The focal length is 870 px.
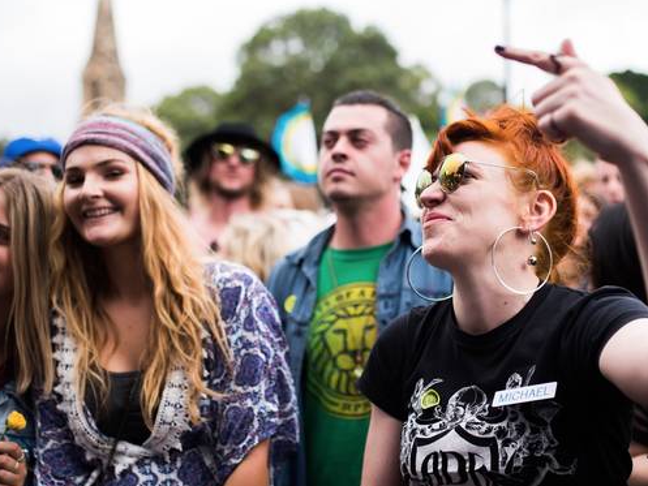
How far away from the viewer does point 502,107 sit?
2396 mm

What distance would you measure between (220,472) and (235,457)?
71 mm

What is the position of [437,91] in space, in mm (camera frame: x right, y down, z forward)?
(6744, -8985, 51467)

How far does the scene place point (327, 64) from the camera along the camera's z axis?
53.9 metres

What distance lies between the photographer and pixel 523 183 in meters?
2.22

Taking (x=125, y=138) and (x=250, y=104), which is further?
(x=250, y=104)

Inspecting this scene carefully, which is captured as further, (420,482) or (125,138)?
(125,138)

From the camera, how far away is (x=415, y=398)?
2.16 meters

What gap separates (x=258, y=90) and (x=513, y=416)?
52.2 meters

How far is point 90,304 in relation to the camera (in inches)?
118

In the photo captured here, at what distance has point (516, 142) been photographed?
2.26 metres

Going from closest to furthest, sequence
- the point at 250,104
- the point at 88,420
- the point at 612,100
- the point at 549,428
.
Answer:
the point at 612,100 < the point at 549,428 < the point at 88,420 < the point at 250,104

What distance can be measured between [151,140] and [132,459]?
109 centimetres

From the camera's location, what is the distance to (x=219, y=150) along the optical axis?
5.69 m

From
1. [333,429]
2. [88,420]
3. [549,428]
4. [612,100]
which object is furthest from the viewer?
[333,429]

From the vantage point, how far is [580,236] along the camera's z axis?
2.79 metres

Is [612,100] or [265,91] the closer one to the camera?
[612,100]

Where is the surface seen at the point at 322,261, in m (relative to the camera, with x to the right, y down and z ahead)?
(0.00, 0.08, 3.84)

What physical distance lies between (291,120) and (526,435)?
6.38 metres

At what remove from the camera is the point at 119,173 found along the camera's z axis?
294 centimetres

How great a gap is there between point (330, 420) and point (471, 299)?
4.63ft

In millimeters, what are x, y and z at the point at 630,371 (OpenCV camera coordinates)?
(587, 247, 1634)

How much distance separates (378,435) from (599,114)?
1210 millimetres
